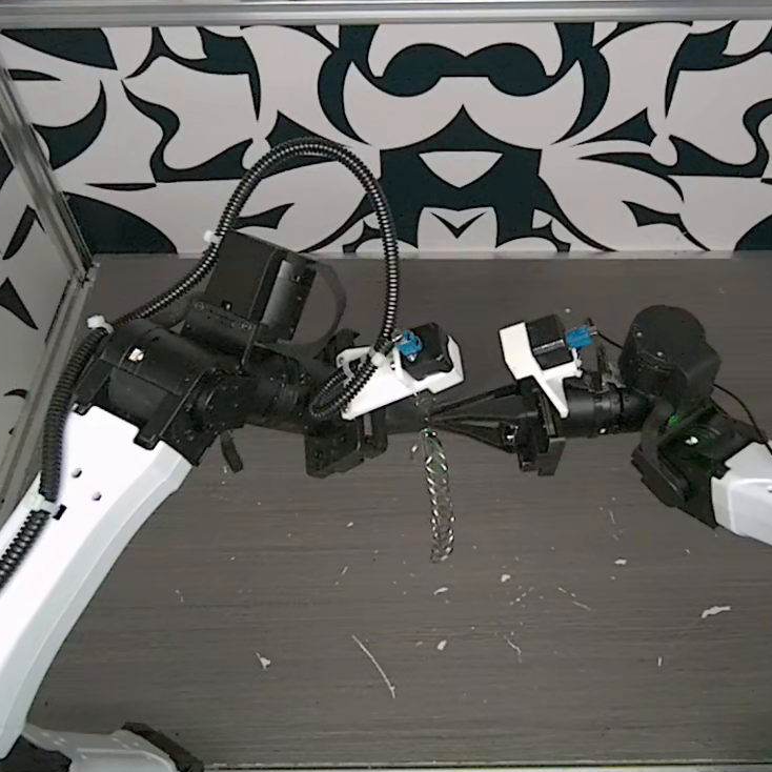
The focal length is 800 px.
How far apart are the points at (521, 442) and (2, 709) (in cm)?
40.2
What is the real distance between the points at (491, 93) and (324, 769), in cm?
82.5
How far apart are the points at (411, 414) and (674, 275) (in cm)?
76.5
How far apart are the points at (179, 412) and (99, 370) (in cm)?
5.7
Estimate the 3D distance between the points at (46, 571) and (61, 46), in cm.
81.8
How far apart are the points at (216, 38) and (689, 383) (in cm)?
73.2
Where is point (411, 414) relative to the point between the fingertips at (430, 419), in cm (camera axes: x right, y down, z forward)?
-1.5, -0.6, -2.8
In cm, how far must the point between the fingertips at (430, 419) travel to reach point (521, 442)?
7.7
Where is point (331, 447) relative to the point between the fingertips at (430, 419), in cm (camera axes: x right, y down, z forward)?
-7.4, 1.3, -7.7
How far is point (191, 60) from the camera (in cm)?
101.7
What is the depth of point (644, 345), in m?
0.597
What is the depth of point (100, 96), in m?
1.055
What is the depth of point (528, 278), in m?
1.265
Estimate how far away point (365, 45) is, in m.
1.007
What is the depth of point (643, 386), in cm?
62.2
